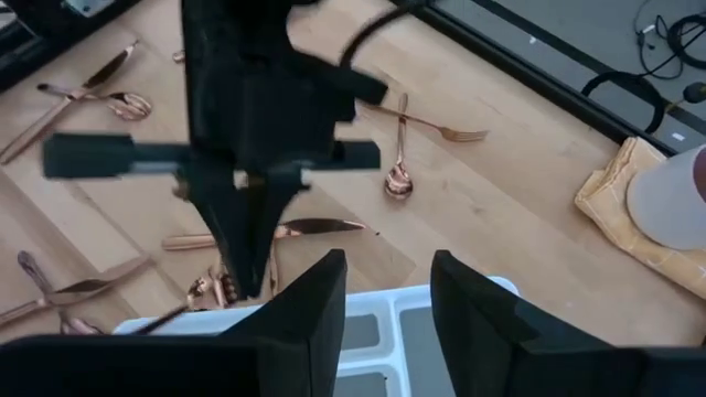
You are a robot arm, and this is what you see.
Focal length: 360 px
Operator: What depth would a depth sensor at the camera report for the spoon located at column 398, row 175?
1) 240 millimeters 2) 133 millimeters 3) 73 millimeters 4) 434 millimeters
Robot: 4)
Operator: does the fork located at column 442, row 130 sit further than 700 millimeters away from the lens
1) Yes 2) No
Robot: 2)
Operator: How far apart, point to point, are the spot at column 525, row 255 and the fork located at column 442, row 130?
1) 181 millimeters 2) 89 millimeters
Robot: 1)
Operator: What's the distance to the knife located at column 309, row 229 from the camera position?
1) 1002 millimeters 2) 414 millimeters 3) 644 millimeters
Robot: 2)
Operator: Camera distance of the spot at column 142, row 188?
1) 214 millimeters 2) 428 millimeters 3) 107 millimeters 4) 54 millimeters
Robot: 2)
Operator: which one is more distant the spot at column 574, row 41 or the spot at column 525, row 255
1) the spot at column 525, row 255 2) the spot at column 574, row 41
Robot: 2)
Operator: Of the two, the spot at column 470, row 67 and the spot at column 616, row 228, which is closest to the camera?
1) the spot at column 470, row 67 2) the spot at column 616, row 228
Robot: 2)
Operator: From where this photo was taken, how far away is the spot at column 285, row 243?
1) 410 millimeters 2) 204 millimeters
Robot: 1)
